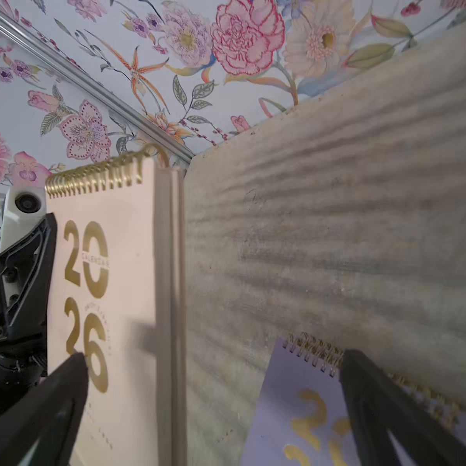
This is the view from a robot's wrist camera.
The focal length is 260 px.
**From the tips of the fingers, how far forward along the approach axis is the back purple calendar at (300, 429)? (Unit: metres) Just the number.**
0.064

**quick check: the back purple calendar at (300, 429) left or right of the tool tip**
right

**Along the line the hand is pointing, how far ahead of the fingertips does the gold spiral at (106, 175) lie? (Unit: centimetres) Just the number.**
5.3

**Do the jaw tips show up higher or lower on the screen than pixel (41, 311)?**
lower

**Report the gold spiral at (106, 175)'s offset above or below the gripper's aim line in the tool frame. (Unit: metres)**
up by 0.053

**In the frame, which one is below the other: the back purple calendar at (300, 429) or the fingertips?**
the back purple calendar at (300, 429)

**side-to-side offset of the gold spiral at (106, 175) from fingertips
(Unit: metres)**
left by 0.048

